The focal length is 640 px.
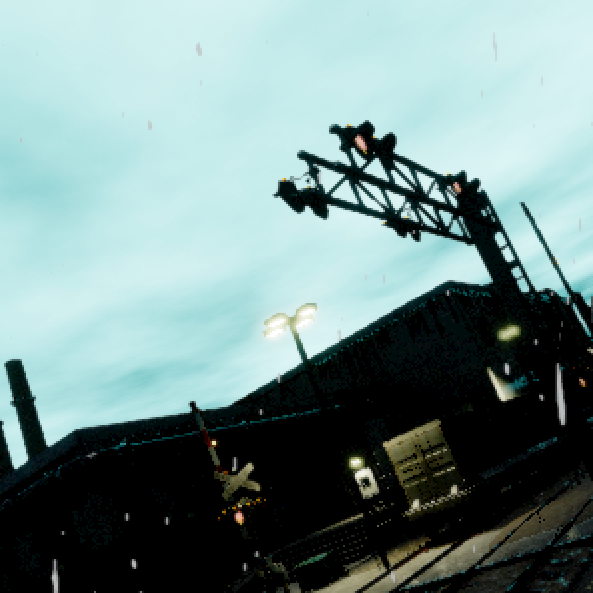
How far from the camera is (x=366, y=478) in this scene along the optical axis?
38509 millimetres

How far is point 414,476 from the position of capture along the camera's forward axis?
2351cm

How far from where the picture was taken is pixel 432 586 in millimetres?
16078

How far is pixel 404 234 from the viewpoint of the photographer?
15.0 m

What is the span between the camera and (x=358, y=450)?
38859mm

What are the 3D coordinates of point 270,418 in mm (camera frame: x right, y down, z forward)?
(-1742, 8658, 43616)

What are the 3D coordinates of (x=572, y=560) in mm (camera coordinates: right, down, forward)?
(5942, 5738, 13258)

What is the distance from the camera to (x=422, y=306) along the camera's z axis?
177 ft

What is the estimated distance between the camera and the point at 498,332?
191ft

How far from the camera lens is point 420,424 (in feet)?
139

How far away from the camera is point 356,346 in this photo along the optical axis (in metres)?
57.6
